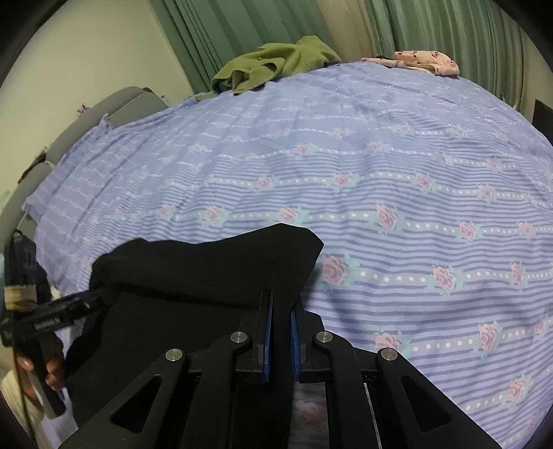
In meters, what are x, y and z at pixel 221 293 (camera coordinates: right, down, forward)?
(-0.042, 0.040, 0.146)

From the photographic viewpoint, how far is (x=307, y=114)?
1.014 ft

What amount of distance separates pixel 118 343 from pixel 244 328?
0.16 metres

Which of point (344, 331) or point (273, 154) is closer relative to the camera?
point (344, 331)

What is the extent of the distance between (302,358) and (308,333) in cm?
1.3

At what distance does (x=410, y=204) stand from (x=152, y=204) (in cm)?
32.9

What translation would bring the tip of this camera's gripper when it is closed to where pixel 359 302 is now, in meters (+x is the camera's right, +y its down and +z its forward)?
(0.052, 0.006, 0.001)

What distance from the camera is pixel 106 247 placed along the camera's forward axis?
269mm

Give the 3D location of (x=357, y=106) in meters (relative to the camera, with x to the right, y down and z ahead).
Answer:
(0.132, -0.221, 0.293)

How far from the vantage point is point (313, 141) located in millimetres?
251

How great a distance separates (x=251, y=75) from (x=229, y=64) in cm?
23.2

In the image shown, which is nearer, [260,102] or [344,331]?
[344,331]

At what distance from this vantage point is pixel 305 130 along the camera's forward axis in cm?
27.4

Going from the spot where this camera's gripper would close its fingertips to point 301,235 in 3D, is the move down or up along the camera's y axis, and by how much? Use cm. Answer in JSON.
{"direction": "up", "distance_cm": 3.8}

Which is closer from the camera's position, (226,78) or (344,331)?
(344,331)

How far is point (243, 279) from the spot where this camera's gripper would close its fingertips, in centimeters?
3.5

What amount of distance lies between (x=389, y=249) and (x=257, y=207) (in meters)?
0.13

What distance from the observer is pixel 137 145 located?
0.65 m

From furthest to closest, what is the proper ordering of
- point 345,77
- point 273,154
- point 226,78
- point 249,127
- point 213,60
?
point 213,60, point 226,78, point 345,77, point 249,127, point 273,154

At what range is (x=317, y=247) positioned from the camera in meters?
0.14

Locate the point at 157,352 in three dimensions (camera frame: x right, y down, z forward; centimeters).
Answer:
(-9.5, 8.9, 12.8)

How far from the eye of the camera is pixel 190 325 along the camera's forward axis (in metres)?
0.14

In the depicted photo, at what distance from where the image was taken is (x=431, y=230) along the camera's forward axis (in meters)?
0.14

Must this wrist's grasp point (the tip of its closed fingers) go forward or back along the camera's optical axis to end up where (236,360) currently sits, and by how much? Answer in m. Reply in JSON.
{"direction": "back", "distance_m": 0.064}

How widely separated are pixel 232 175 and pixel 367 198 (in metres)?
0.16

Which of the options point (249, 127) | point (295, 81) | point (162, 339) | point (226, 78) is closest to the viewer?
point (162, 339)

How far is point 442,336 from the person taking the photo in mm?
99
